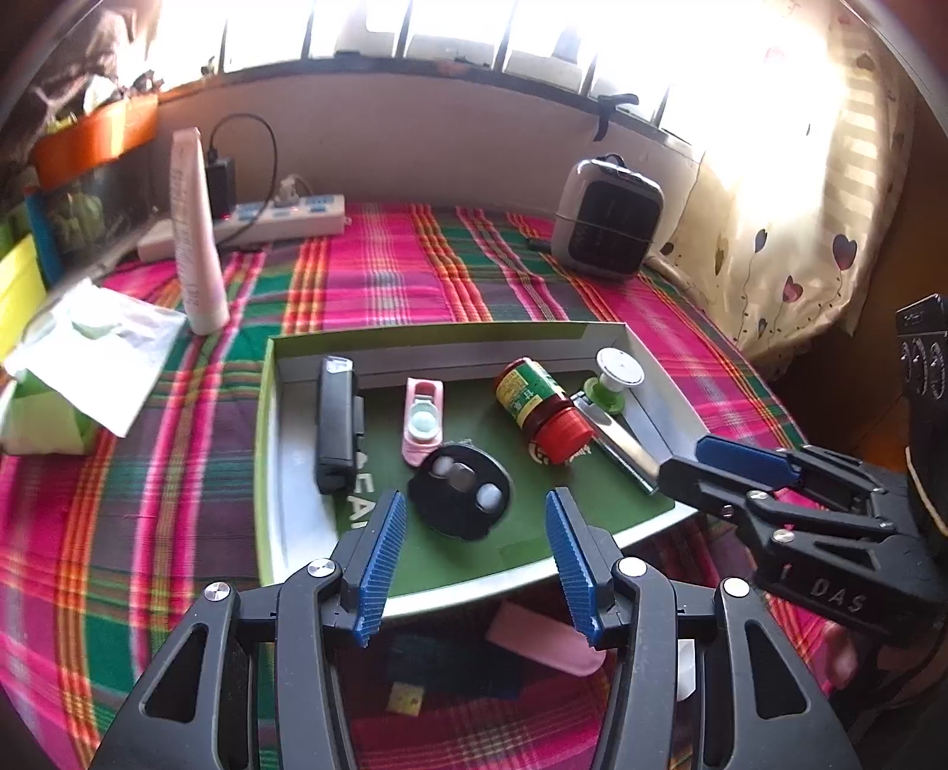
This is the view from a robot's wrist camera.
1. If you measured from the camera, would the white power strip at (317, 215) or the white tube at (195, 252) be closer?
the white tube
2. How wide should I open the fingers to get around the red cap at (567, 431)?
1.1 inches
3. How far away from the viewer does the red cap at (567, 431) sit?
7.1 inches
